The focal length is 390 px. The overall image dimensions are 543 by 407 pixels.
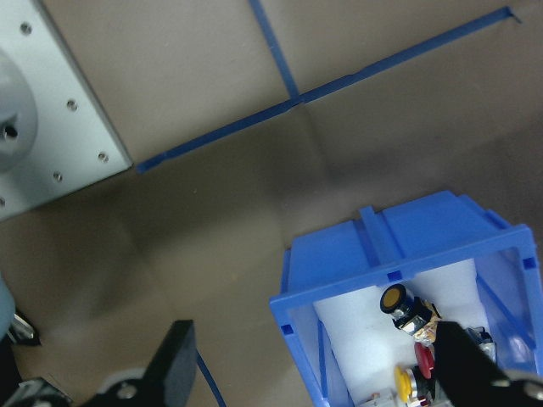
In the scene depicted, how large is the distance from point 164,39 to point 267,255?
0.25 m

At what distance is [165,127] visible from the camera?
0.41 meters

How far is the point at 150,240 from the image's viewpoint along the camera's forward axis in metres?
0.45

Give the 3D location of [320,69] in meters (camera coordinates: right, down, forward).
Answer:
(0.043, -0.130, 0.378)

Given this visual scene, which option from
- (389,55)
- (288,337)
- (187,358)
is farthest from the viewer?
(389,55)

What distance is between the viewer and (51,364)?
527mm

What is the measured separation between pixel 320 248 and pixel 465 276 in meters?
0.17

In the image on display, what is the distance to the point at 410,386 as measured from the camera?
1.478ft

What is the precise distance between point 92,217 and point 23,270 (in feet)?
0.41

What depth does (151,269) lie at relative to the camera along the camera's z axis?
46.6 centimetres

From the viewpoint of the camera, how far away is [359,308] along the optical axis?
431 millimetres

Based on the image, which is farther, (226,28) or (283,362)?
(283,362)

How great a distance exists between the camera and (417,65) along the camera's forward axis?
37.0 centimetres

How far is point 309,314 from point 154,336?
0.22 meters

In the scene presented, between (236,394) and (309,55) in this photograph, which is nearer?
(309,55)

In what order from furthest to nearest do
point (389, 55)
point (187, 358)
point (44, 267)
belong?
point (44, 267), point (389, 55), point (187, 358)

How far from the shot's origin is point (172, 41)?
0.38m

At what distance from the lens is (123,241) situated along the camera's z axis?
1.499ft

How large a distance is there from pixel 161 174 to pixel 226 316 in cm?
18.9

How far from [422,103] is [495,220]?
13.1 cm

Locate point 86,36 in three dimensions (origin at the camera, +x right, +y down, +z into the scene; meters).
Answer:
(-0.185, -0.165, 0.385)

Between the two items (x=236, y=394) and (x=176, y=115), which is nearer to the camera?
(x=176, y=115)

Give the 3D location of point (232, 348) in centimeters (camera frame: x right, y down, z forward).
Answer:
(-5.4, 18.1, 49.3)
